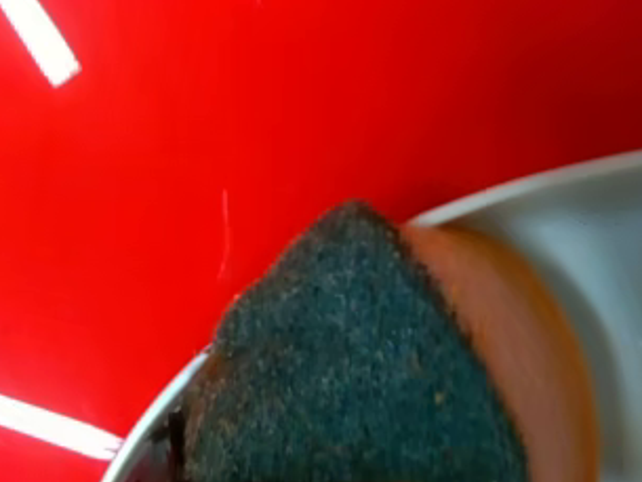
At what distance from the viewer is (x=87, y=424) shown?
0.378 feet

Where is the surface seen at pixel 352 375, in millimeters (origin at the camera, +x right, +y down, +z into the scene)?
(3, 15, 80)

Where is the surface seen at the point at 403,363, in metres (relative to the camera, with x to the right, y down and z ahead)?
(0.009, 0.014, 0.081)

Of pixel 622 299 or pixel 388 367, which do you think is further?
pixel 622 299

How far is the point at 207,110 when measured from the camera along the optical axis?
0.331 ft

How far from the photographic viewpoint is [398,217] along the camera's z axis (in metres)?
0.105

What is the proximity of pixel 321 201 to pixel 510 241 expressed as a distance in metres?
0.027

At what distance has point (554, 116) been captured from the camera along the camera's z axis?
0.330 ft

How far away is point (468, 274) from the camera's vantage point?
3.61 inches

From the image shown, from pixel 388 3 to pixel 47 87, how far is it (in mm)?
52

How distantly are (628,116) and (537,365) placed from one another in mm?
37

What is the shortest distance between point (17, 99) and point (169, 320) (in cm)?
4.3

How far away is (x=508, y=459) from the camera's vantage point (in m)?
0.082

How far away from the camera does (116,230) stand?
0.106 metres

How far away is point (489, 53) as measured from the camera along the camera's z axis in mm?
99

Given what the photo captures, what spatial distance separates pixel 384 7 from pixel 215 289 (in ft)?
0.161

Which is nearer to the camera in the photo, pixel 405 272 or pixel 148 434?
pixel 405 272

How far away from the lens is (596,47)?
0.098 m

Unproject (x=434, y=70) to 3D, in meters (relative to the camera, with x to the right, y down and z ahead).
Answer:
(0.016, -0.024, 0.099)

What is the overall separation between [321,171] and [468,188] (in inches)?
0.84

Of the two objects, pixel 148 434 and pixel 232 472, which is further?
pixel 148 434
